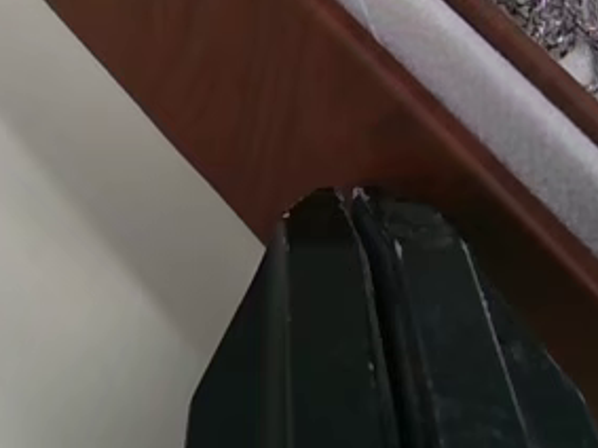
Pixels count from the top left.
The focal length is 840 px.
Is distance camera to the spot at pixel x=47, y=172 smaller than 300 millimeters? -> Yes
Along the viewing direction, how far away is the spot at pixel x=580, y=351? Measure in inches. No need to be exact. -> 3
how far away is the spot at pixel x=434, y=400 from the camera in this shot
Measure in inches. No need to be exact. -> 3
